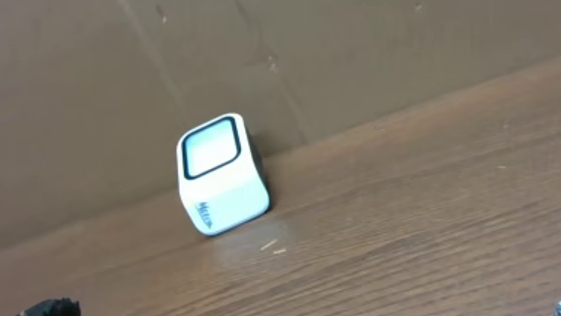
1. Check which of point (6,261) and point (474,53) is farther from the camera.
point (6,261)
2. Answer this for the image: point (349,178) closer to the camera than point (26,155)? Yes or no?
yes
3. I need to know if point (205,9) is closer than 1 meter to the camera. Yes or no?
yes
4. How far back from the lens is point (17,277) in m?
around 0.722 meters
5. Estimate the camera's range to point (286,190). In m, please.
around 0.574 meters
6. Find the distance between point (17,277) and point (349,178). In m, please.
around 0.515 meters
